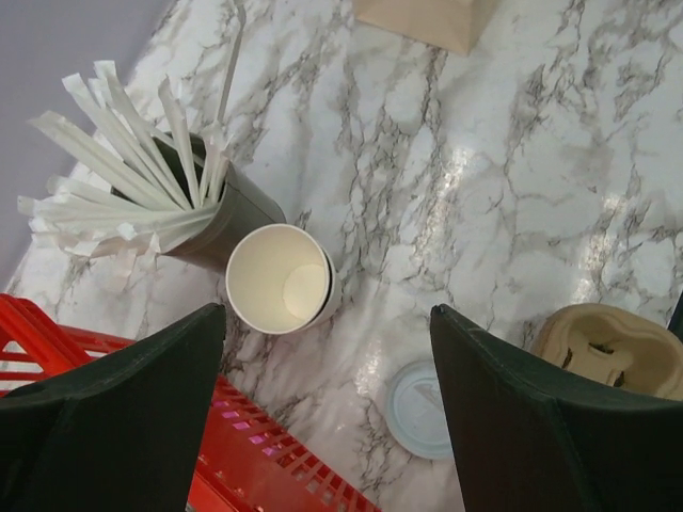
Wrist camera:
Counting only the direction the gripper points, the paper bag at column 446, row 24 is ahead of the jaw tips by four hundred five millimetres.
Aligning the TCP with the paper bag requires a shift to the right.
